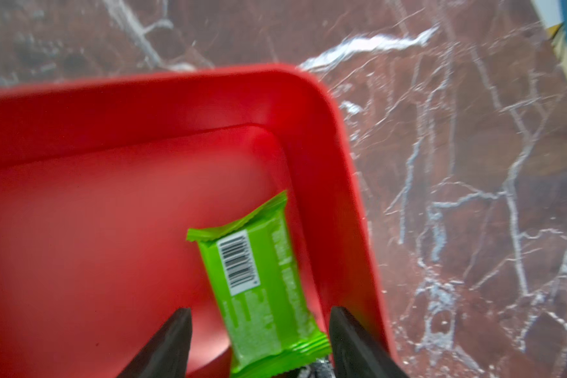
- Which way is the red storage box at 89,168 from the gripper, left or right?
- Going by the photo, left.
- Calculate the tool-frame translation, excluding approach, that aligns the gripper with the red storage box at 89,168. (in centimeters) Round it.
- Shift 8 centimeters to the left and 5 centimeters up.
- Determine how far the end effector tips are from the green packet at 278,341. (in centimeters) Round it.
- The gap is 2 centimeters.
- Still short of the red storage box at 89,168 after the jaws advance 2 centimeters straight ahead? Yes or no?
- Yes.
